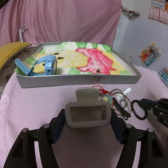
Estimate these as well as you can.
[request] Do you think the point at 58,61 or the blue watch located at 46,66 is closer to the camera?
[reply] the blue watch located at 46,66
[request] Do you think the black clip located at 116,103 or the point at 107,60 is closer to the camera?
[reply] the black clip located at 116,103
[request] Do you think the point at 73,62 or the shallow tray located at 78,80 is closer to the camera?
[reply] the shallow tray located at 78,80
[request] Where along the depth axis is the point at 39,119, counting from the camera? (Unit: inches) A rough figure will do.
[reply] 5 in
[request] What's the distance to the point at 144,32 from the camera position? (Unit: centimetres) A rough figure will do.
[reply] 80 cm
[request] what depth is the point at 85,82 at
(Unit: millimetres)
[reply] 192 mm
